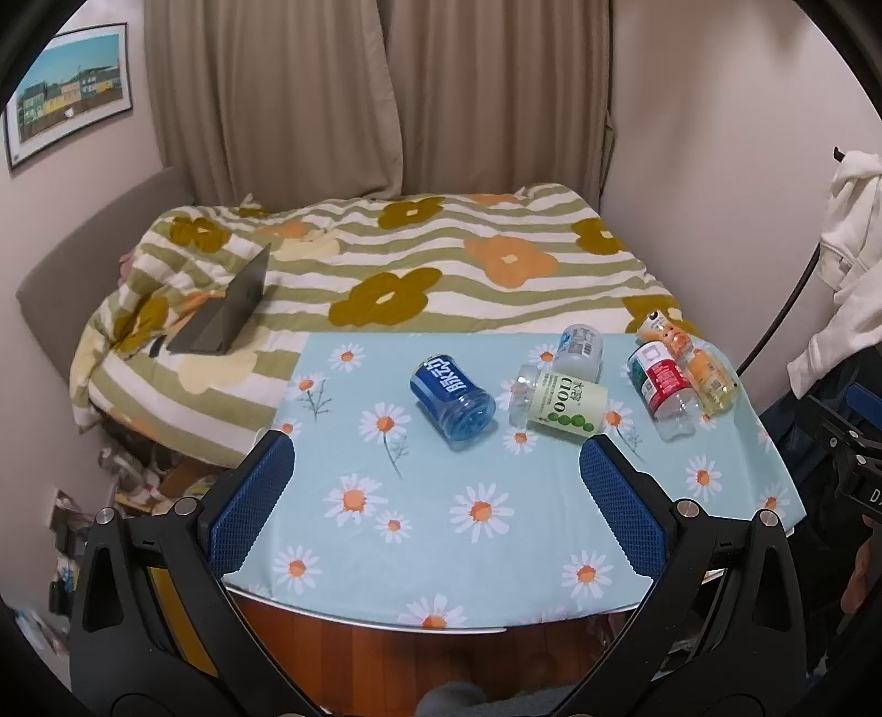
1. which is nearer, the orange cup seen at (698,367) or the open laptop
Closer: the orange cup
2. Kindly provide the distance between the red-labelled cup seen at (665,386) and the striped flower quilt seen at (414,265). In cm, please.
About 75.4 cm, straight-line.
3. How far does the blue cup seen at (453,399) extend at its longest? In cm, please.
It measures roughly 11.1 cm.
4. What's the camera depth reading for the white-grey cup seen at (579,351)? In cm, please.
It's about 39.6 cm away.
